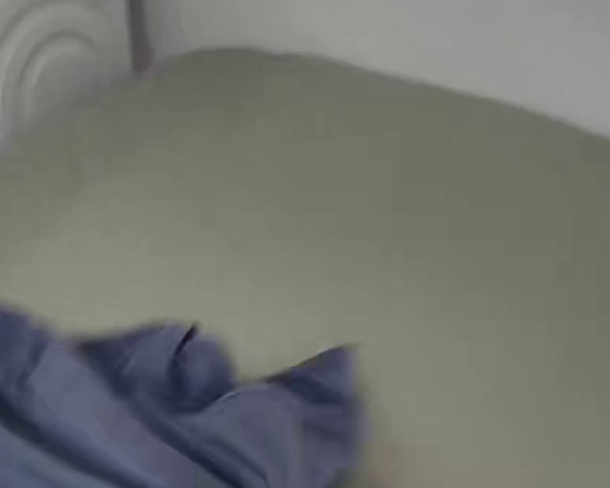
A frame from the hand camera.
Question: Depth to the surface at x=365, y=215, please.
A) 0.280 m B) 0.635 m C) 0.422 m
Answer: C) 0.422 m

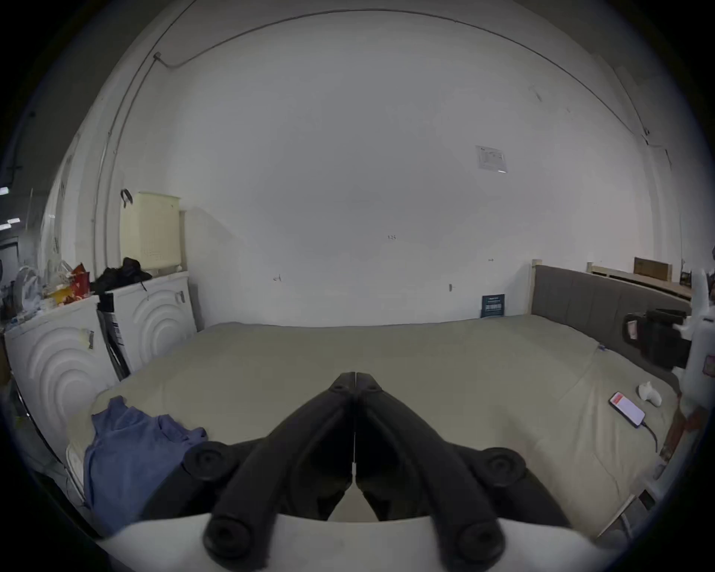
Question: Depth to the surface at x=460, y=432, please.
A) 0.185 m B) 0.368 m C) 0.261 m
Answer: B) 0.368 m

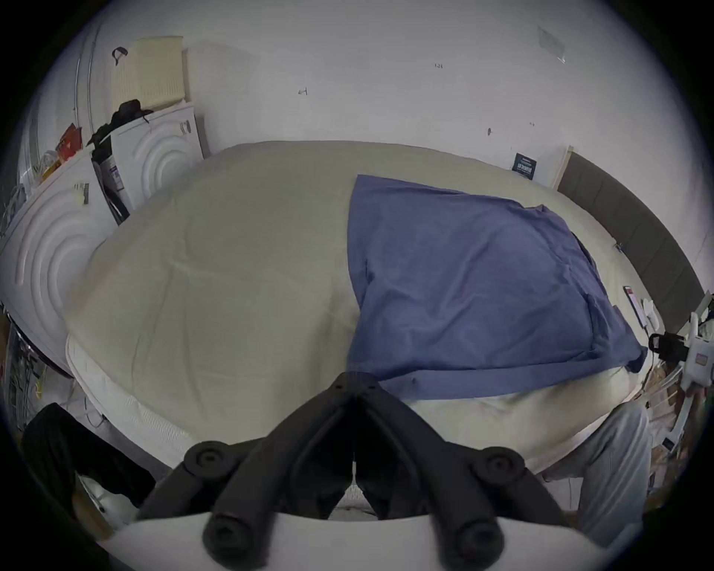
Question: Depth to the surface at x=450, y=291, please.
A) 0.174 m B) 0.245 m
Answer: B) 0.245 m

